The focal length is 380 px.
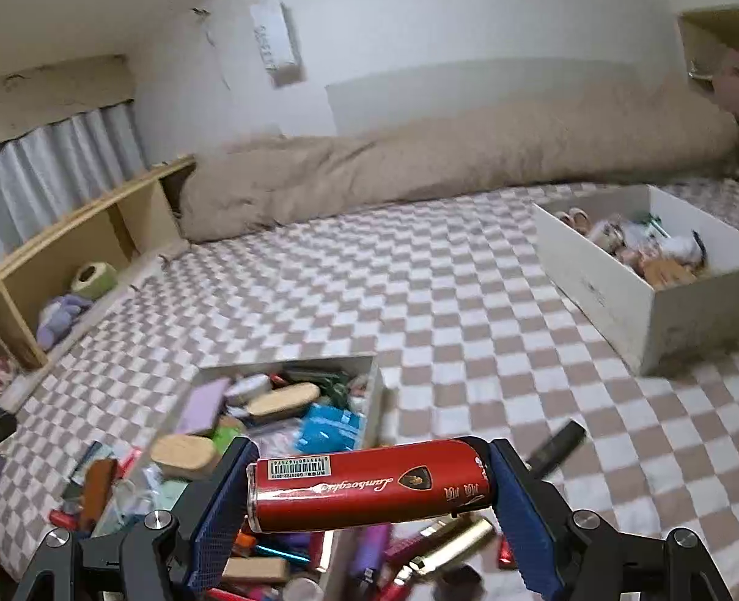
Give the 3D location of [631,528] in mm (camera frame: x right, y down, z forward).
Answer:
(210, 173, 204)

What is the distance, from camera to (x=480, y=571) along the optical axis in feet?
0.729

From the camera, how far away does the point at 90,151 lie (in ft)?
3.579

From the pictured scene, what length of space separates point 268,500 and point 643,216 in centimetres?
73.4

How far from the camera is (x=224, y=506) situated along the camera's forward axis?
78 millimetres

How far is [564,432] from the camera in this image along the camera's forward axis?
0.303 meters

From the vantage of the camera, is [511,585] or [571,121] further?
[571,121]

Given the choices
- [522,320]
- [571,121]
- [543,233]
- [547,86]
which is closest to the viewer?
[522,320]

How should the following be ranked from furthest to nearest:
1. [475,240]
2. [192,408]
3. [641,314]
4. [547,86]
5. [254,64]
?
[254,64]
[547,86]
[475,240]
[192,408]
[641,314]

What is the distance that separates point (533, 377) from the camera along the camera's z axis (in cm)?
39.0

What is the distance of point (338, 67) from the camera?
116.0 centimetres

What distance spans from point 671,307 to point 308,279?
0.641 m

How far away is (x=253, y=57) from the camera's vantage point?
1168 millimetres

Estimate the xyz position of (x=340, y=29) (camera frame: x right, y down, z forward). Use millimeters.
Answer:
(-101, -966, 1079)

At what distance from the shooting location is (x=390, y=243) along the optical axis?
816 mm

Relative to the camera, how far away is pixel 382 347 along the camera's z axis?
20.16 inches

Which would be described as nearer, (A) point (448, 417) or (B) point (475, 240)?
(A) point (448, 417)

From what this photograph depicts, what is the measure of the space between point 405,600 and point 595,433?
231 mm

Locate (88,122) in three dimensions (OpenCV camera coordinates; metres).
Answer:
(-1.097, -0.748, 1.063)

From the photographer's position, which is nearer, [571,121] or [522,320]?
[522,320]

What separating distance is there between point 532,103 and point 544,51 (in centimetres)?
25.8

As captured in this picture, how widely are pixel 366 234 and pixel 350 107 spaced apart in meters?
0.642

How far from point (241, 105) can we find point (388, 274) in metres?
1.065
